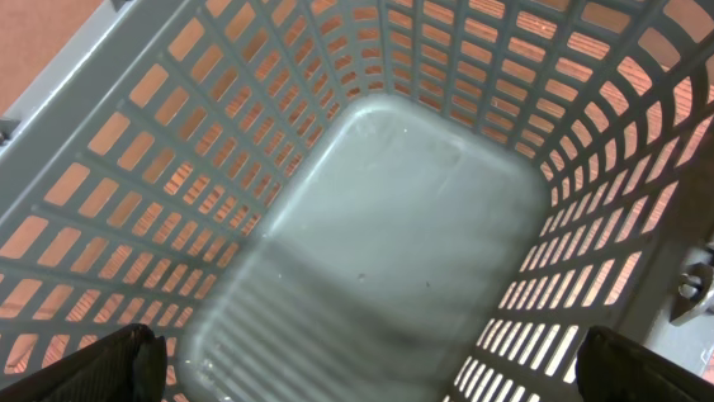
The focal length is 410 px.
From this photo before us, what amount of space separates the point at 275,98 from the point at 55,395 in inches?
10.26

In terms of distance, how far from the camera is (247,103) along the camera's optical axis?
28.2 centimetres

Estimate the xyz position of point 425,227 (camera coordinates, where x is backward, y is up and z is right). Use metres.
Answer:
(-0.351, -0.023, 0.058)

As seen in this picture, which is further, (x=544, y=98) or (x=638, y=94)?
(x=544, y=98)

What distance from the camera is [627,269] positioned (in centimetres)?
17.1

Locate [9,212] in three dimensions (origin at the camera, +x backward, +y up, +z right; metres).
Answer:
(-0.180, -0.005, -0.153)

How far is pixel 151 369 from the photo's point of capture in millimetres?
91

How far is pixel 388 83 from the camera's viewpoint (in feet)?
1.192

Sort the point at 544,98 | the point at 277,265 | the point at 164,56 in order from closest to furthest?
the point at 164,56 → the point at 544,98 → the point at 277,265

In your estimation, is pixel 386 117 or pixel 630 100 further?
pixel 386 117

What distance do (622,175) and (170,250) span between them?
0.962 feet

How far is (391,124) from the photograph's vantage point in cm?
38.0

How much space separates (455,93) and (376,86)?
3.01 inches

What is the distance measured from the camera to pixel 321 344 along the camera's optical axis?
1.098 feet

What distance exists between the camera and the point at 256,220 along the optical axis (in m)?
0.361

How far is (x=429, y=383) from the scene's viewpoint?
1.033 ft

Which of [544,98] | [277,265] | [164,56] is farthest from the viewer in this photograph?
[277,265]

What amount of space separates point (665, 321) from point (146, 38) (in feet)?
0.787

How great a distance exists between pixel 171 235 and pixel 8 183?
0.374 feet

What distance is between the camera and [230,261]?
356 millimetres

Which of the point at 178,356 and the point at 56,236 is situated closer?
the point at 56,236

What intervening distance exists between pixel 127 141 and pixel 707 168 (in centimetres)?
25.9

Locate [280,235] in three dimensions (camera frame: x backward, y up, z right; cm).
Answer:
(-36.5, -3.0, -6.7)
